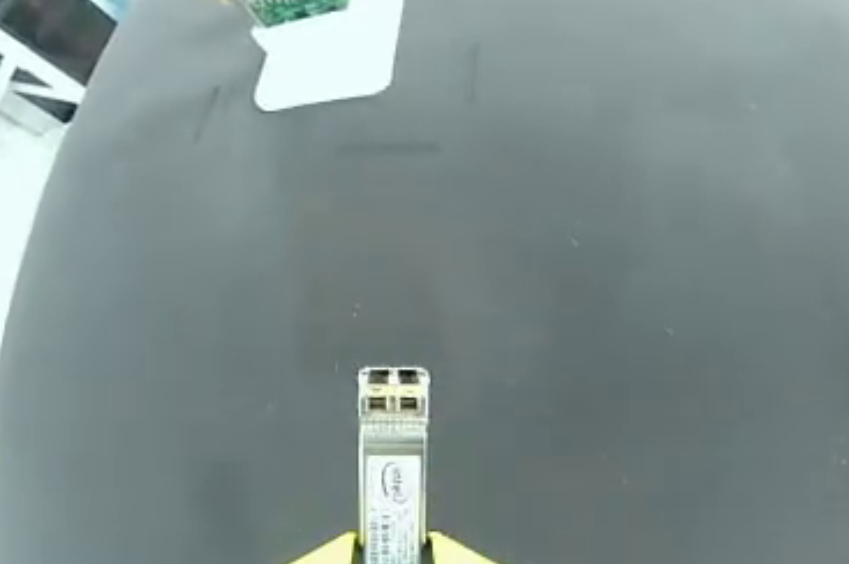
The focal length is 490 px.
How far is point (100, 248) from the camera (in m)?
0.27
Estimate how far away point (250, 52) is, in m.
0.26
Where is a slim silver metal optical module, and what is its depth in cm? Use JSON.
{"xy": [392, 391], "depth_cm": 10.8}
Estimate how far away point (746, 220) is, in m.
0.16
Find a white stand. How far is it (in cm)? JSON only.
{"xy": [334, 56], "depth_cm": 23.3}
